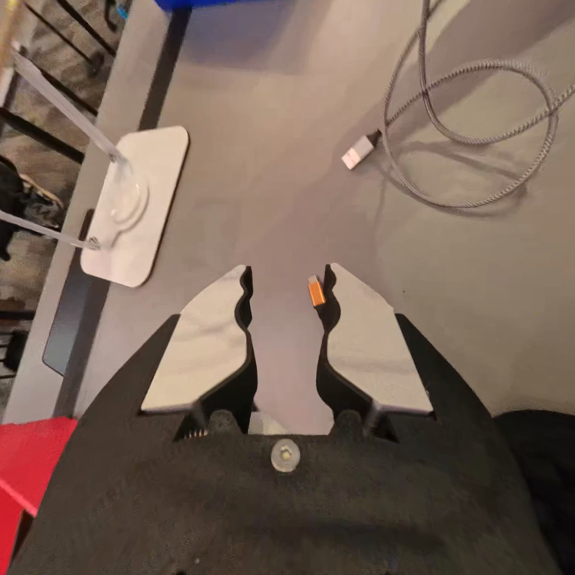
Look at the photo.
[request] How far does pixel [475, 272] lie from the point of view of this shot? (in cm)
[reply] 17 cm
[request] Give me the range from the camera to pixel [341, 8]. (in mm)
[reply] 256 mm
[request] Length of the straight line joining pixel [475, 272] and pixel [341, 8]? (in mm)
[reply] 307 mm
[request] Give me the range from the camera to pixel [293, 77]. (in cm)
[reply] 27 cm
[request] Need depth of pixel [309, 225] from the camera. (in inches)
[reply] 9 in
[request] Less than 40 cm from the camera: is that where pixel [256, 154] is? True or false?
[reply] True
